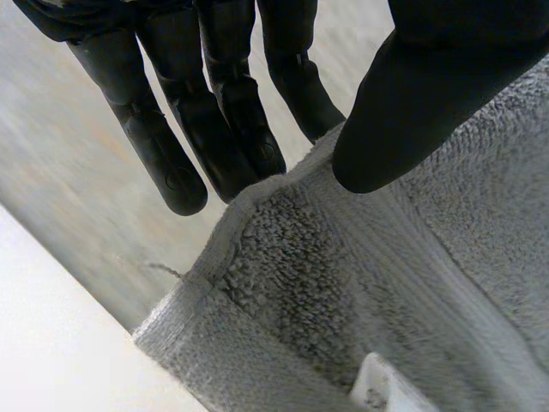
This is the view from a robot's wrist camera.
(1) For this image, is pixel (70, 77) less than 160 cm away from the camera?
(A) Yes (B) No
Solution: (A) Yes
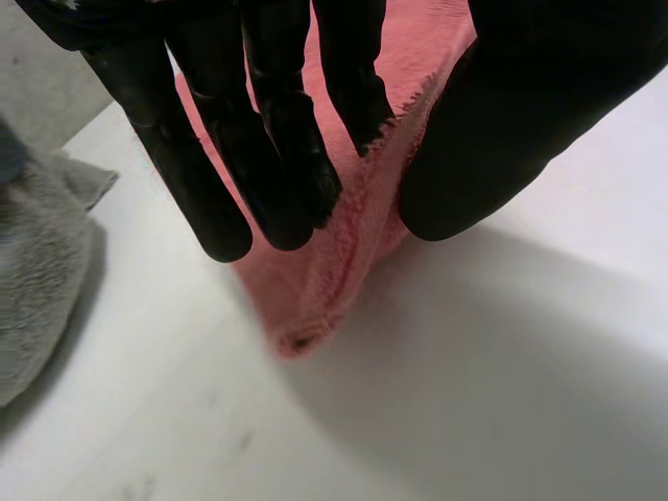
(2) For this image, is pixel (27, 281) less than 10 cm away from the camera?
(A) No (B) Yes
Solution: (A) No
